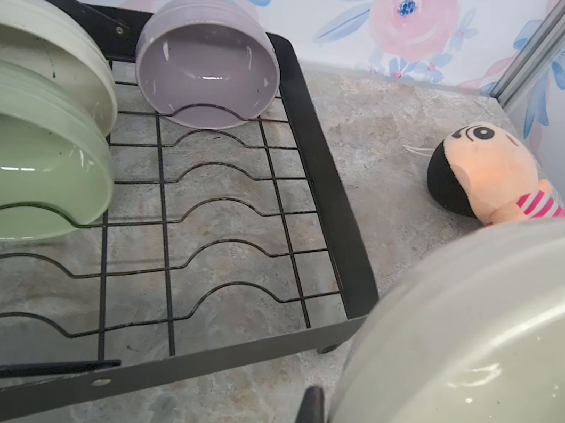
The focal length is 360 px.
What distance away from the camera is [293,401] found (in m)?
0.26

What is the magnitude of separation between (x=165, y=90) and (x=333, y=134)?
18.1 centimetres

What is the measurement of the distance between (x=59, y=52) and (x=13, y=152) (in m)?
0.07

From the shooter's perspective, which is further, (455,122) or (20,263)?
(455,122)

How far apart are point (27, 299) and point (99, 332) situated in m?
0.06

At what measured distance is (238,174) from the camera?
347 millimetres

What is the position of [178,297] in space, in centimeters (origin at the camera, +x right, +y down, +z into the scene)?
(-7.2, 5.8, 27.7)

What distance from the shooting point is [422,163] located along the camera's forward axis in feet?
1.39

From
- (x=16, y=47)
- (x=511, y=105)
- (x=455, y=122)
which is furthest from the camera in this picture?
(x=511, y=105)

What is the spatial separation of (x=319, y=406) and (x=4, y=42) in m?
0.25

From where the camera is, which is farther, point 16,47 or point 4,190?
point 4,190

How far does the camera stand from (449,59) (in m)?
0.54

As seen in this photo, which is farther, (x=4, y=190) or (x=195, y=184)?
(x=195, y=184)

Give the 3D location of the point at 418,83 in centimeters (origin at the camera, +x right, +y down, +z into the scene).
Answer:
(22.9, -20.1, 56.3)

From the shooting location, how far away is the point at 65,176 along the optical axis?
26.1cm

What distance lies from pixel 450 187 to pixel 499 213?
2.14 inches

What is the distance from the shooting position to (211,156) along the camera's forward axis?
1.156 feet

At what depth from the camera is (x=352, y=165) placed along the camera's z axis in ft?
1.29

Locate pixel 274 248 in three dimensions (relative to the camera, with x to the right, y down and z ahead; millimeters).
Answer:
(-4, 30, 312)

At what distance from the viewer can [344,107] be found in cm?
44.7

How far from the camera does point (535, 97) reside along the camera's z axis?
21.51 inches

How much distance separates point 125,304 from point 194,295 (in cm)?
4.4

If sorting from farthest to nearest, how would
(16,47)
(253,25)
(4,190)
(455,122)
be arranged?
1. (455,122)
2. (253,25)
3. (4,190)
4. (16,47)
